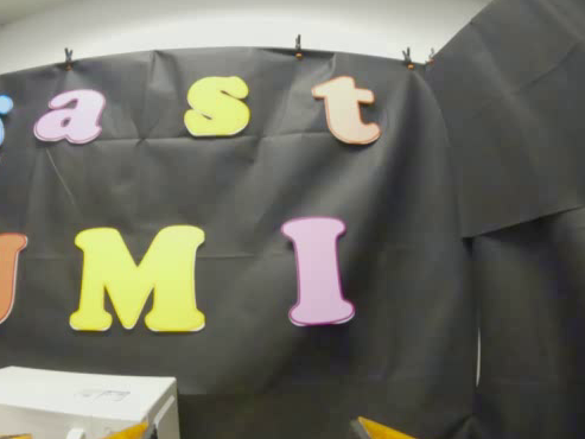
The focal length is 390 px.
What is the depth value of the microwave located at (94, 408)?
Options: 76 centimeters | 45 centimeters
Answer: 45 centimeters
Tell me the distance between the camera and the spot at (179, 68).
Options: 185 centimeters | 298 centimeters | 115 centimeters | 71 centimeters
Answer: 115 centimeters
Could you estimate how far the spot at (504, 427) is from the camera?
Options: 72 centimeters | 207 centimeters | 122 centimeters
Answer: 72 centimeters
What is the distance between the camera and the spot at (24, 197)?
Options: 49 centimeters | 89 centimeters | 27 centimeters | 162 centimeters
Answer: 89 centimeters
